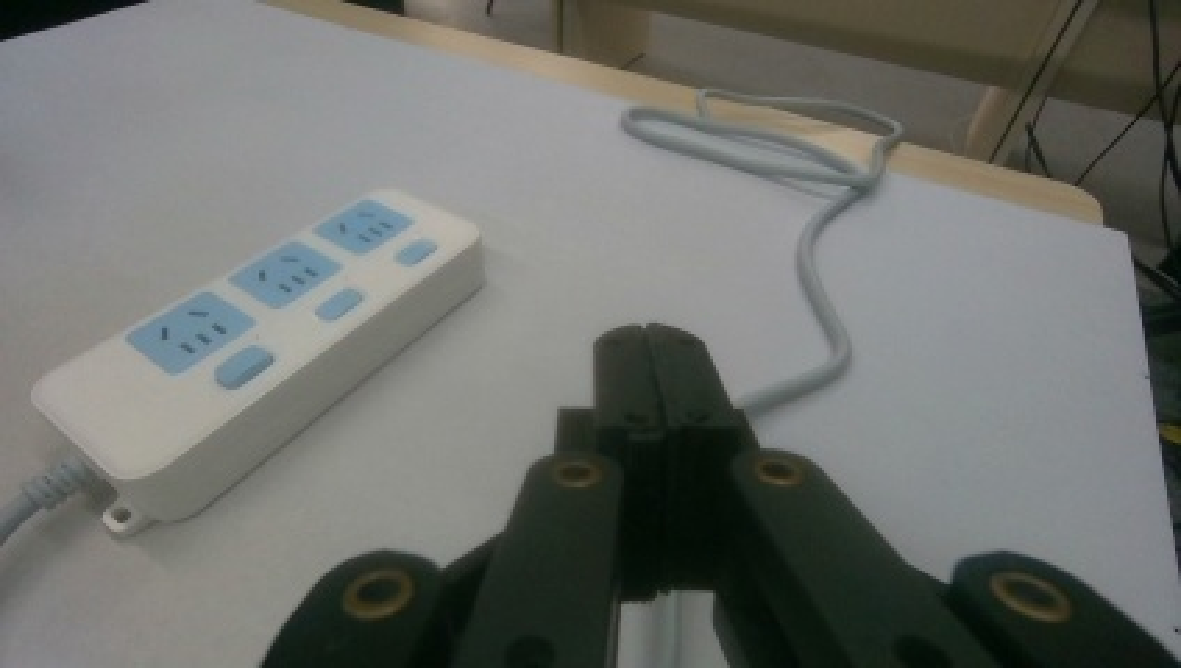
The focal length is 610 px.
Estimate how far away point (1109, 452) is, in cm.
23.8
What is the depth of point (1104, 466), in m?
0.233
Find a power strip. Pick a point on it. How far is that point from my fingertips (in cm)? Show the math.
Where the fingertips would meet: pixel (637, 369), depth: about 11.2 cm
Power strip: pixel (263, 340), depth: about 22.4 cm
Forward = object depth - fingertip depth = 22.4 - 11.2 = 11.2 cm
Right of the fingertips: about -13.0 cm
Down from the fingertips: about -0.4 cm
Straight-line distance = sqrt(forward^2 + right^2 + down^2) = sqrt(11.2^2 + (-13.0)^2 + (-0.4)^2) = 17.2 cm
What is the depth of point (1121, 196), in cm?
168.9
